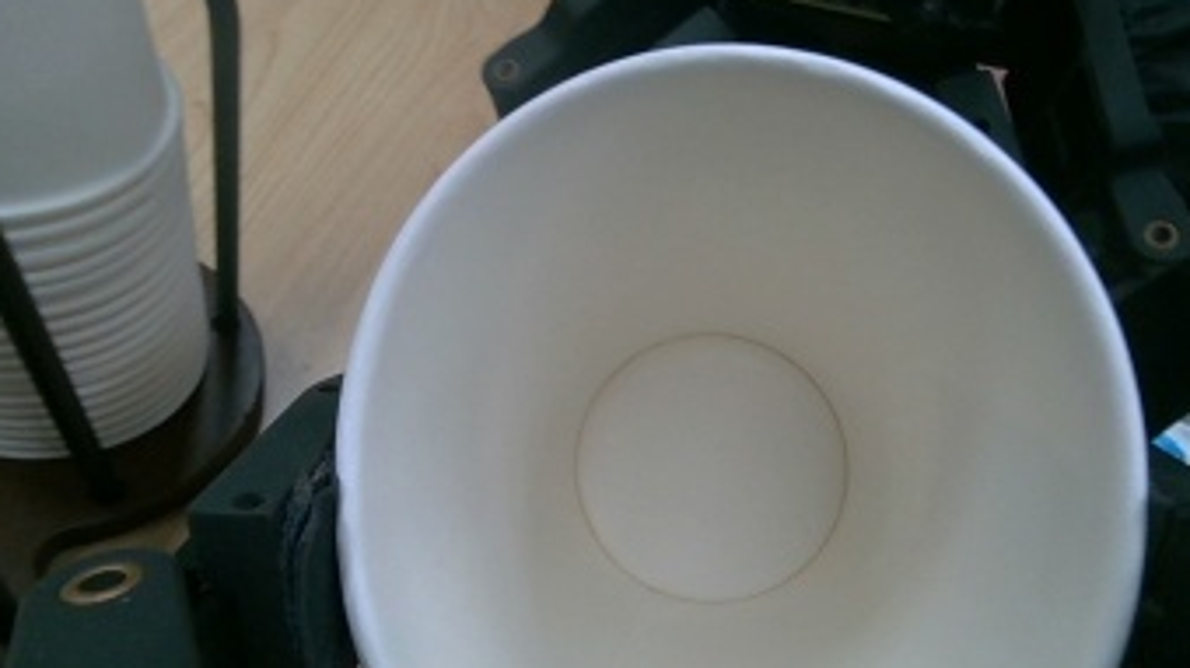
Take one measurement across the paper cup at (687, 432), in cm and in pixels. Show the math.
Actual span: about 7.0 cm
Edges: (341, 435), (1139, 429)
Span in pixels = sqrt((1139 - 341)^2 + (435 - 429)^2) = 798 px
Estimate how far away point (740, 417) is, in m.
0.106
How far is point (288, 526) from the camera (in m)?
0.063
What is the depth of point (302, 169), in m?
0.305
